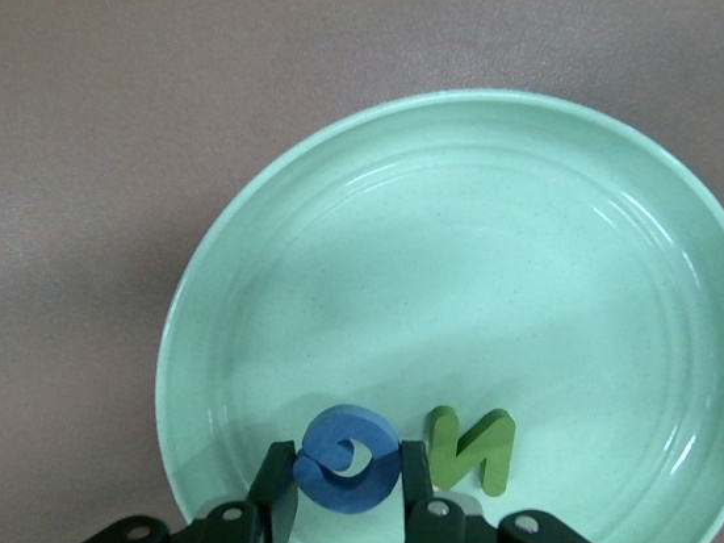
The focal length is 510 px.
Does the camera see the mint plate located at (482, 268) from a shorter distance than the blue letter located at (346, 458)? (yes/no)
no
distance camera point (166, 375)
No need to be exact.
16 centimetres
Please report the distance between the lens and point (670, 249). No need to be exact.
17 centimetres
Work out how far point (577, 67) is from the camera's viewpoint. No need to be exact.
17 centimetres
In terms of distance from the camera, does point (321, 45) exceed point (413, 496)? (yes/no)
yes
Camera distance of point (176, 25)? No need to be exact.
17 centimetres
